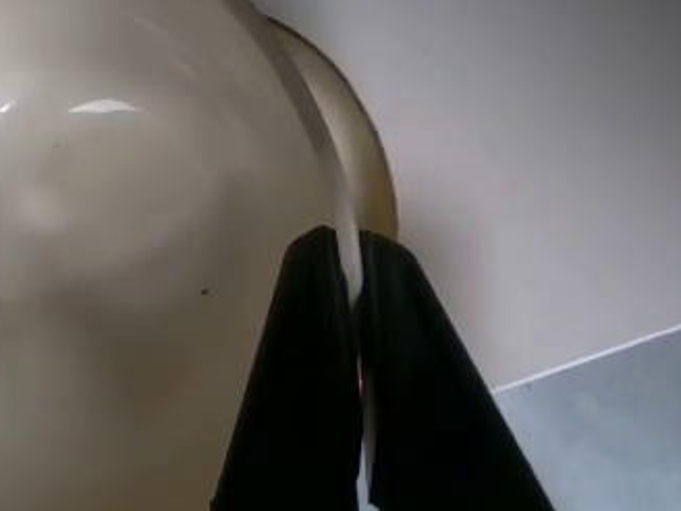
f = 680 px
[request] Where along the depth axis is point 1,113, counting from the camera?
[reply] ~190 mm
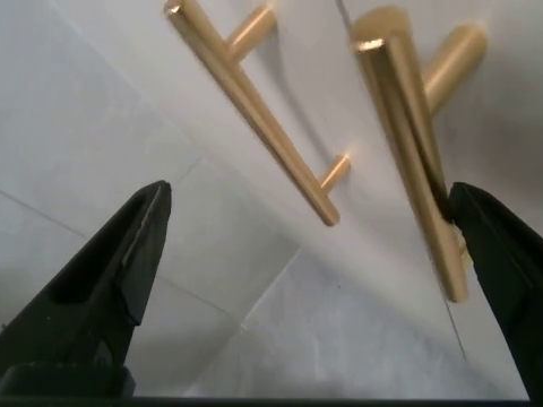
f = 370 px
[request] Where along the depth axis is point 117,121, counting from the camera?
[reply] ~523 mm
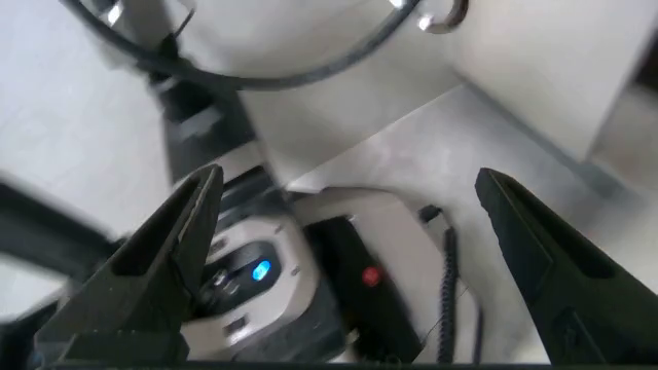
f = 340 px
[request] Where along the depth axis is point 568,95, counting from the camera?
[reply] ~561 mm
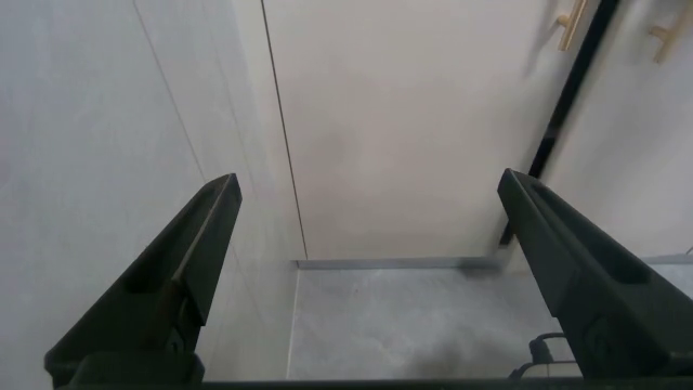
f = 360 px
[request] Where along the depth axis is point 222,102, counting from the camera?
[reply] ~345 mm
